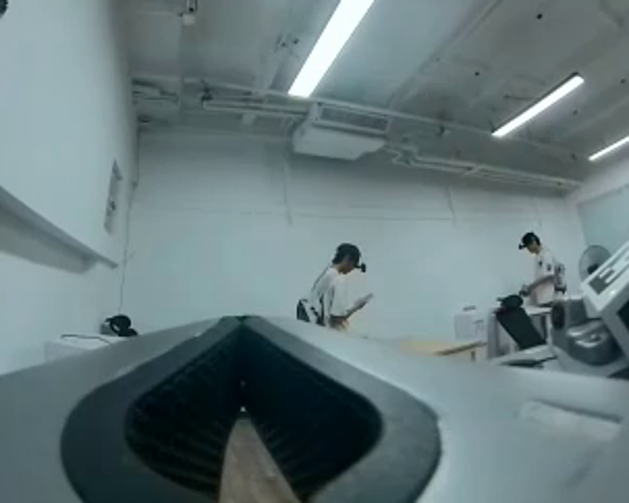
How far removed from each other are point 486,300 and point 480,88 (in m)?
2.90

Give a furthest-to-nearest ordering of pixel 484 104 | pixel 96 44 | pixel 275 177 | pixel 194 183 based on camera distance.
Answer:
pixel 484 104, pixel 275 177, pixel 194 183, pixel 96 44

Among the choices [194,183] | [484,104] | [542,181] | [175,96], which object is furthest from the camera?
[542,181]

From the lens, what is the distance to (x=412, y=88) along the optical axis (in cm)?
330.2

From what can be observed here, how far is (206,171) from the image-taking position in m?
3.16

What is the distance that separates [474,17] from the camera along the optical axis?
94.22 inches

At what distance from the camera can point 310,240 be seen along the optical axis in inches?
139.64

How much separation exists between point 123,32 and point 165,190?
1631 mm

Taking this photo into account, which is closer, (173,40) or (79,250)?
(79,250)

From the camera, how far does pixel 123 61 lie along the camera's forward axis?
184.7 cm

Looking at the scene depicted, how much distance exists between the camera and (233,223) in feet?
10.52

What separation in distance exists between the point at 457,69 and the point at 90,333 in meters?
4.53

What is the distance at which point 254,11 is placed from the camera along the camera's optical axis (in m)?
2.04

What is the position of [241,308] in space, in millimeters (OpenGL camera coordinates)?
(-706, -586, -3120)

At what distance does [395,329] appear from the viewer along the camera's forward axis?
12.579ft

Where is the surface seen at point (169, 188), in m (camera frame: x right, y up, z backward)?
(-1.503, 0.621, -2.967)

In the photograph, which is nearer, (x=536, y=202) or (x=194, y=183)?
(x=194, y=183)

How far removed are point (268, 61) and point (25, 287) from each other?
8.659 feet

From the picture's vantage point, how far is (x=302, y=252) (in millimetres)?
3479

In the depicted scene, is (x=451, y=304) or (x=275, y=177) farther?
(x=451, y=304)

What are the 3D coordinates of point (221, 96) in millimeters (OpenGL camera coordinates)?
(-936, 1578, -2833)

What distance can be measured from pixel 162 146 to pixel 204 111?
0.62 meters

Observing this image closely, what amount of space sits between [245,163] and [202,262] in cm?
123.0
